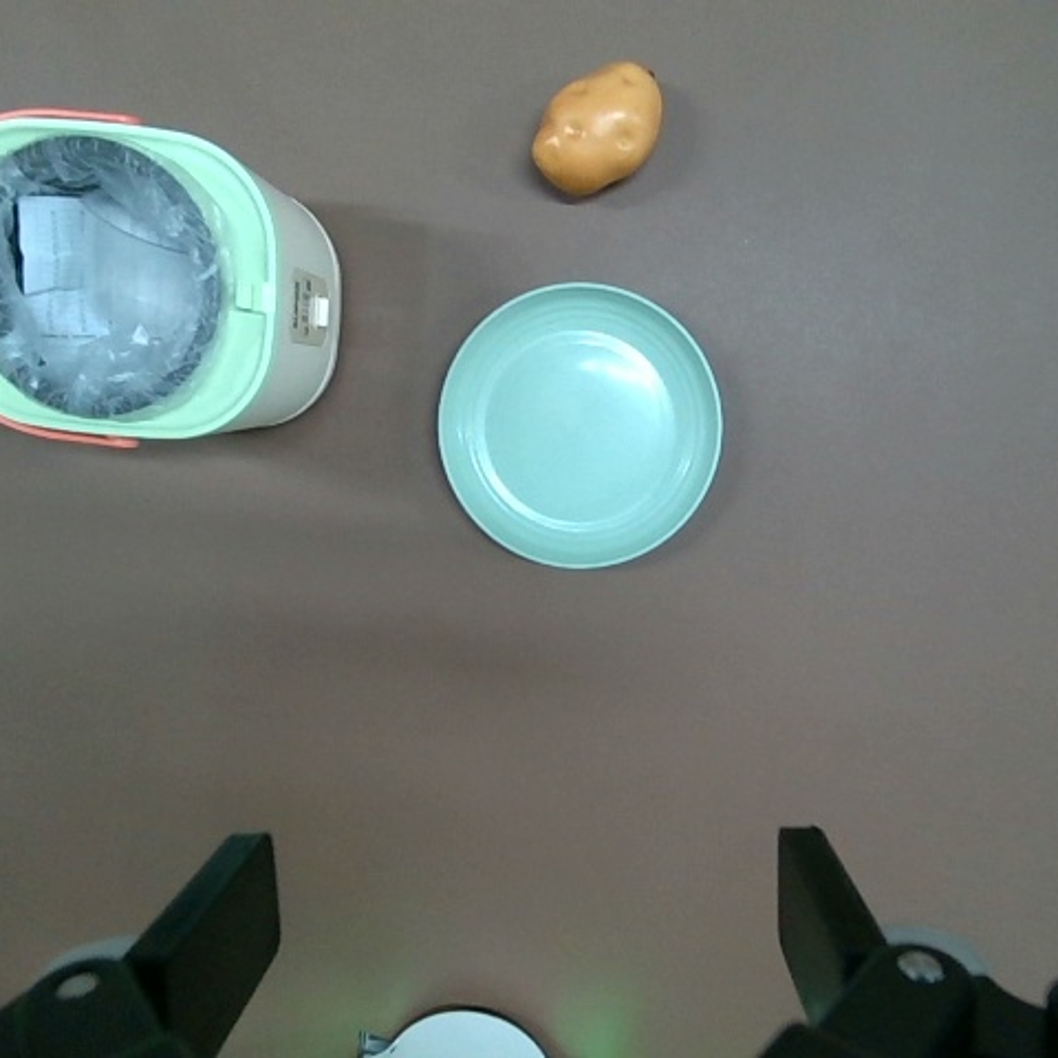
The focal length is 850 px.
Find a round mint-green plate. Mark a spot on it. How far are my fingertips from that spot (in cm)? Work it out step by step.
Where the fingertips would meet: pixel (536, 822), depth ≈ 15.5 cm
Round mint-green plate: pixel (580, 422), depth ≈ 61.0 cm
Ahead = object depth − fingertip depth = 61.0 − 15.5 = 45.5 cm
Right of the fingertips ≈ 0.4 cm
Down from the fingertips ≈ -13.1 cm
Straight-line distance = √(ahead² + right² + down²) = √(45.5² + 0.4² + (-13.1)²) = 47.3 cm
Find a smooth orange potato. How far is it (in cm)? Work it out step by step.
Position in the image: (598, 128)
Edges: (534, 160), (662, 100)
Span in the image = √((662 − 534)² + (160 − 100)²) = 141 px
True span ≈ 9.0 cm
Distance from the camera = focal length × true span / span in the image = 850 × 9.0 / 141 = 54.3 cm
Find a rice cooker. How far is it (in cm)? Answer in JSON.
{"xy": [139, 285], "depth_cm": 43.0}
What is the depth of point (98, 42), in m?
0.58
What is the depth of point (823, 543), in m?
0.62
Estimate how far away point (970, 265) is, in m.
0.59
